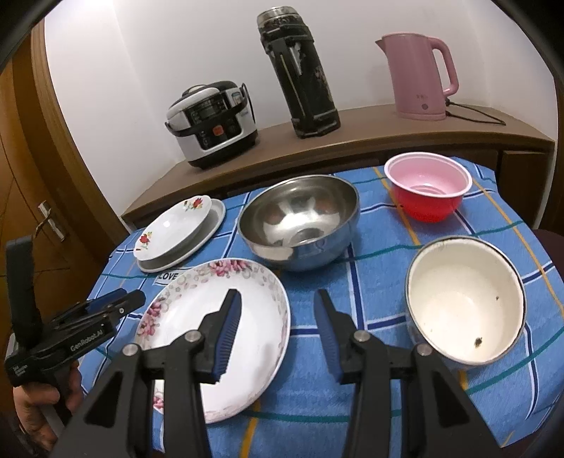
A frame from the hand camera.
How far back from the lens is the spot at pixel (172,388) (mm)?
49 mm
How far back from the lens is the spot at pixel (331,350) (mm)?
78 mm
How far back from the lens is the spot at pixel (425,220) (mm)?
209 mm
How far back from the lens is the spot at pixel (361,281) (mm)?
191 mm
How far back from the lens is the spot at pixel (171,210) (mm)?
418 mm
